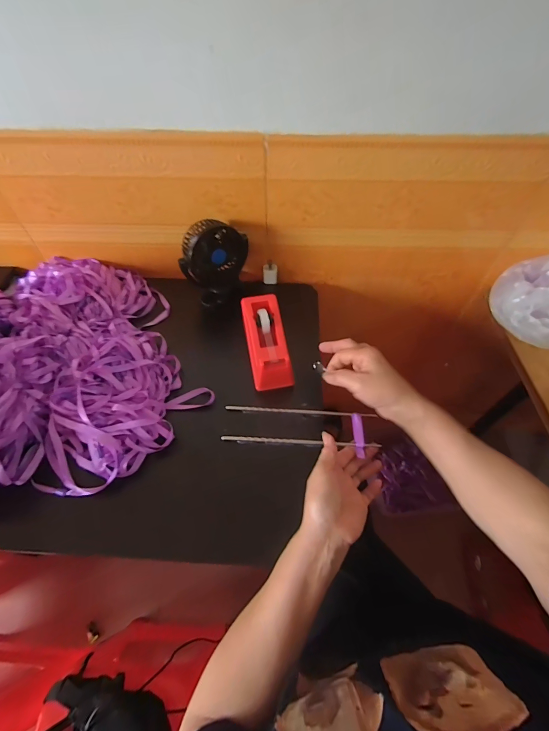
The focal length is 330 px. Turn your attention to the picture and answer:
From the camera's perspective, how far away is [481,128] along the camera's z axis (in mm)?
524

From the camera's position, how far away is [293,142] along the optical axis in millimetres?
489

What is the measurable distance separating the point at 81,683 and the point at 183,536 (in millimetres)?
324

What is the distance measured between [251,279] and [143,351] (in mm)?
267

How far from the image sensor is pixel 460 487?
382 millimetres

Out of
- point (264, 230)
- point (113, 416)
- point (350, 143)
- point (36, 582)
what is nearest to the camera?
point (113, 416)

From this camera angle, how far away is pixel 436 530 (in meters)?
1.029

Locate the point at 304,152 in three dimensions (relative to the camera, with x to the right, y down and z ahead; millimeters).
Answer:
(45, -325, 498)

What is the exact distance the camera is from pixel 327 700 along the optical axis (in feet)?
0.872

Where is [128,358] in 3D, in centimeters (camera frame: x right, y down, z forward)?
(-22.6, -1.1, 50.7)

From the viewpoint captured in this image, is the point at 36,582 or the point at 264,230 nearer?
the point at 264,230

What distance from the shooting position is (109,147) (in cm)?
51.0

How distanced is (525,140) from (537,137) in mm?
16

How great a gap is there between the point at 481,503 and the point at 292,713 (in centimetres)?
27.0

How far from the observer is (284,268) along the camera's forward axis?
26.36 inches

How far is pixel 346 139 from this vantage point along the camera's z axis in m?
0.486

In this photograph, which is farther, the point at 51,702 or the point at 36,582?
the point at 36,582

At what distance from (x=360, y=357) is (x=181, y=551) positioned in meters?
0.360

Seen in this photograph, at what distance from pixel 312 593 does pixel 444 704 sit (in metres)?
0.131

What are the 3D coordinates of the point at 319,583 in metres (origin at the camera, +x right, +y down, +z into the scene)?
(0.048, 0.231, 0.347)

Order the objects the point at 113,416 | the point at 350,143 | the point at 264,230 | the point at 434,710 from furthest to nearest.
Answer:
1. the point at 264,230
2. the point at 350,143
3. the point at 113,416
4. the point at 434,710

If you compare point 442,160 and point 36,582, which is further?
point 36,582

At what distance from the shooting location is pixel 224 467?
0.491 m
